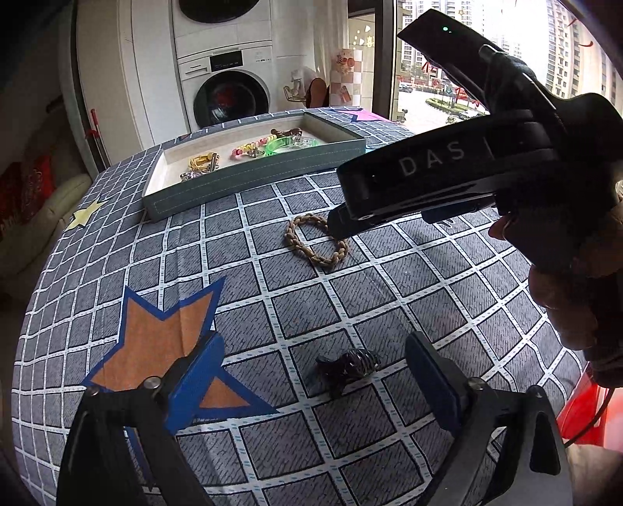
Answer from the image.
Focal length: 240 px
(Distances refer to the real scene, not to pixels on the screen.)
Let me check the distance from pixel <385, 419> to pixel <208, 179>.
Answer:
Approximately 270 mm.
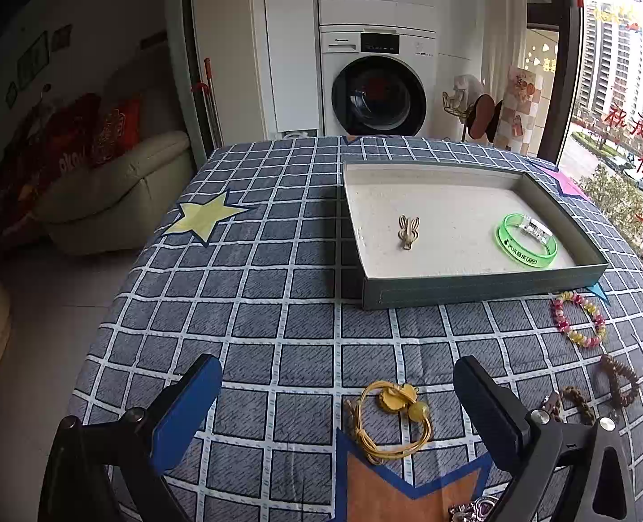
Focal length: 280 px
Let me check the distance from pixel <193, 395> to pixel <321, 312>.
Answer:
Approximately 143 mm.
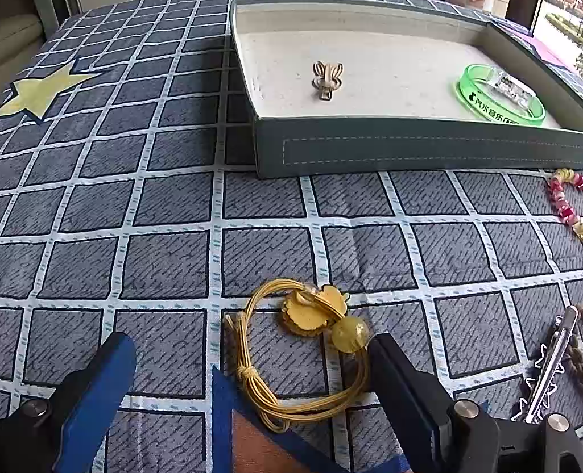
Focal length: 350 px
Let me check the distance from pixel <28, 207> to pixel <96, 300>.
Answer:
Approximately 87 mm.
